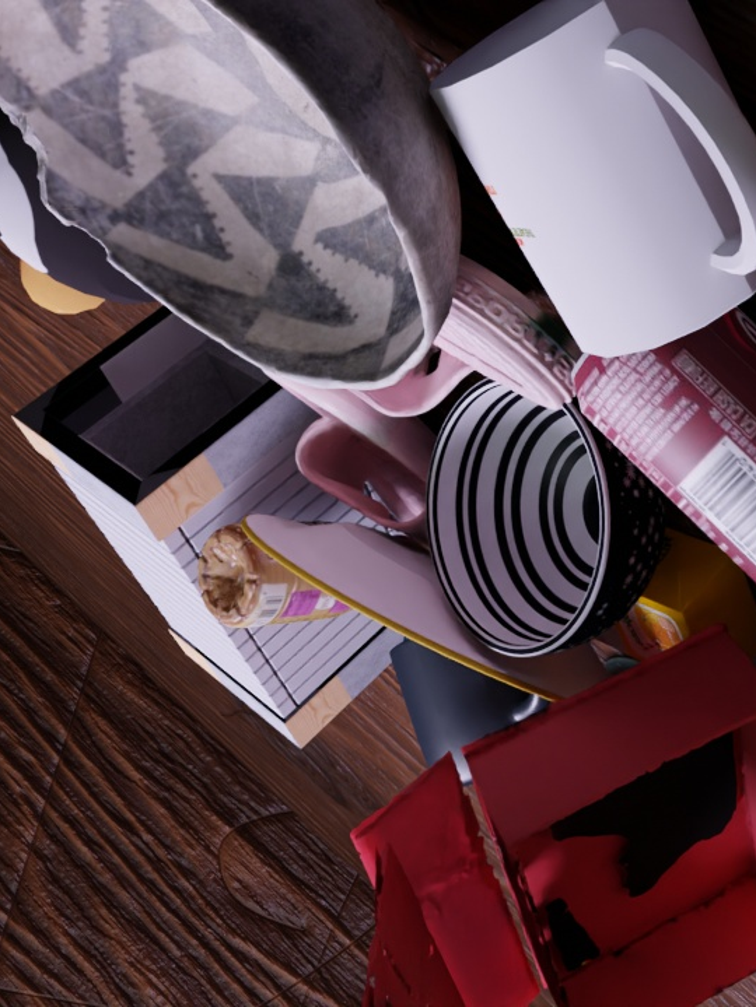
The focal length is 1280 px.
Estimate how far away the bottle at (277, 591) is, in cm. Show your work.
Endpoints: (217, 528), (334, 616)
True size ~ 8.9 cm
Size in pixels = sqrt((334 - 217)**2 + (616 - 528)**2) = 146 px
Distance from the camera = focal length * true size / size in pixels = 1280 * 8.9 / 146 = 78.0 cm
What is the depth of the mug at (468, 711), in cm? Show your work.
Endpoints: (424, 760), (547, 701)
True size ~ 8.5 cm
Size in pixels = sqrt((547 - 424)**2 + (760 - 701)**2) = 136 px
Distance from the camera = focal length * true size / size in pixels = 1280 * 8.5 / 136 = 80.0 cm
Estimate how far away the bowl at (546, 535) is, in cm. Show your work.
Endpoints: (501, 384), (503, 655)
True size ~ 11.9 cm
Size in pixels = sqrt((503 - 501)**2 + (655 - 384)**2) = 271 px
Distance from the camera = focal length * true size / size in pixels = 1280 * 11.9 / 271 = 56.2 cm
